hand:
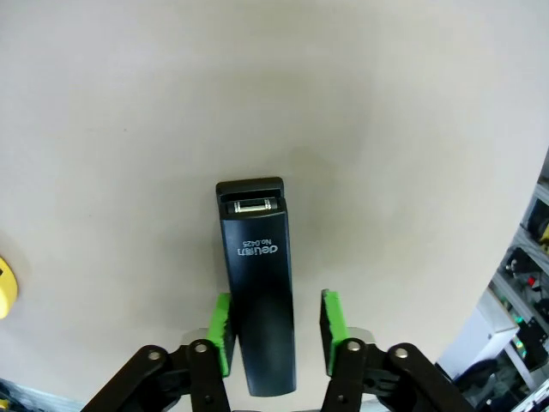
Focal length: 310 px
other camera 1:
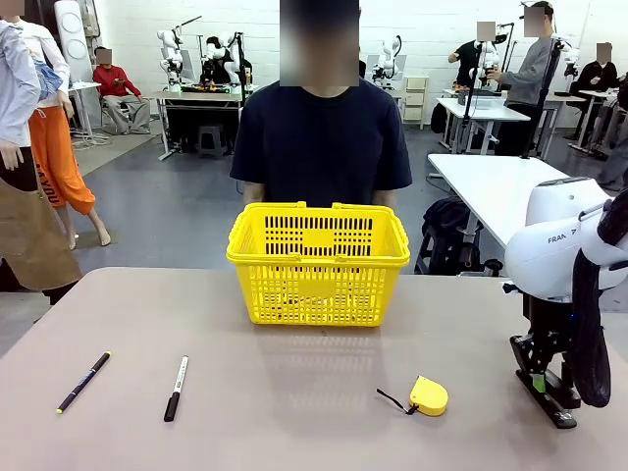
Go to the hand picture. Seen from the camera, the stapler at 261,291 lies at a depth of 132 mm.
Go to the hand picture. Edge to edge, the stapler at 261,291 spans 27 mm.
